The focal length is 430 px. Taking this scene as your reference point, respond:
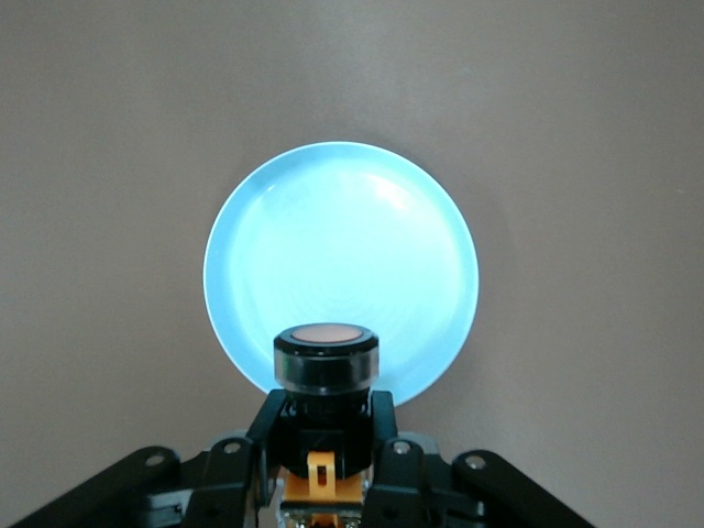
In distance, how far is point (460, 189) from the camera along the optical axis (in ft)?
0.97

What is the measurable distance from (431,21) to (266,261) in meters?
0.20

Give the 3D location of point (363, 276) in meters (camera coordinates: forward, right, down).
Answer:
(0.300, 0.006, 0.006)

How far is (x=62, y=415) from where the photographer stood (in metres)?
0.33

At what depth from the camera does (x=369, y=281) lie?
0.30 metres

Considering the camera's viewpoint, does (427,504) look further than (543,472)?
No

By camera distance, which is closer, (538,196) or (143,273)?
(538,196)

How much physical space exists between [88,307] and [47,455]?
0.13 meters

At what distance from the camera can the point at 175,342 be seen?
12.56 inches

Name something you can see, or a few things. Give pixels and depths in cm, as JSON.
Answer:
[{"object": "orange switch", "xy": [325, 358], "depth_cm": 13.0}, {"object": "light blue plate", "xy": [341, 237], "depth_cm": 29.9}]

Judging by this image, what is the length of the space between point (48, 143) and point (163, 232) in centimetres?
10.7

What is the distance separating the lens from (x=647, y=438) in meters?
0.30

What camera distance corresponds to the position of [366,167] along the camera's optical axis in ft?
0.96

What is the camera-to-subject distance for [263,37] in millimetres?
294

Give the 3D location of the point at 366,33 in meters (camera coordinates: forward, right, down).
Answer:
(0.289, 0.008, -0.161)

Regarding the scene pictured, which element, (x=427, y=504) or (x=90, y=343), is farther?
(x=90, y=343)

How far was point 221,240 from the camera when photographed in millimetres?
296

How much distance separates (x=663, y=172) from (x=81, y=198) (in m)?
0.41
